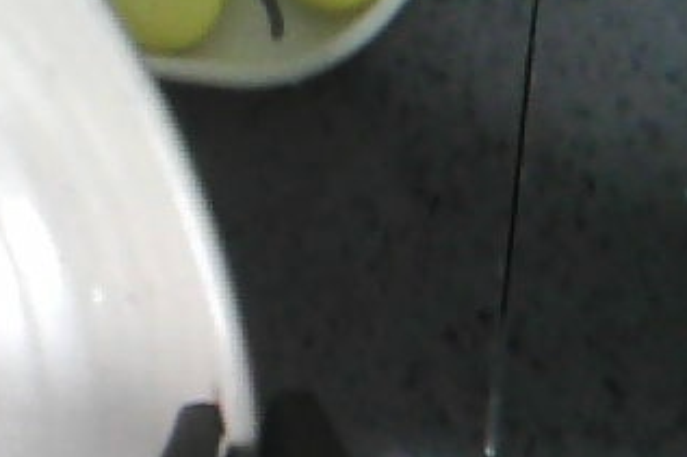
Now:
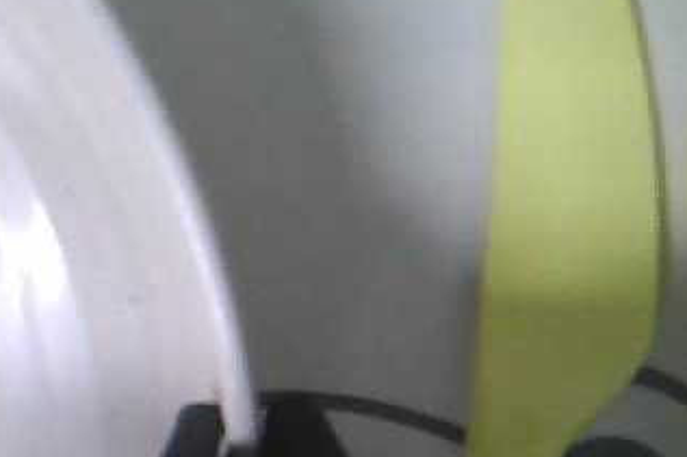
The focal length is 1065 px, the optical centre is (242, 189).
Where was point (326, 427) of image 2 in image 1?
on the gripper
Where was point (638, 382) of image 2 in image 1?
out of view
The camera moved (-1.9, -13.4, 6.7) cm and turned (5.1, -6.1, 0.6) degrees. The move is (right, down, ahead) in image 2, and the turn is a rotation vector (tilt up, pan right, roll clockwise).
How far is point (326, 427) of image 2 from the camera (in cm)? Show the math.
Same point in image 1: it moves with the camera, so can't triangulate
Estimated depth ≈ 10.5 cm
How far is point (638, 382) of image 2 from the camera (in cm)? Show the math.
Same point in image 1: out of view, so can't triangulate
Estimated depth ≈ 14.0 cm
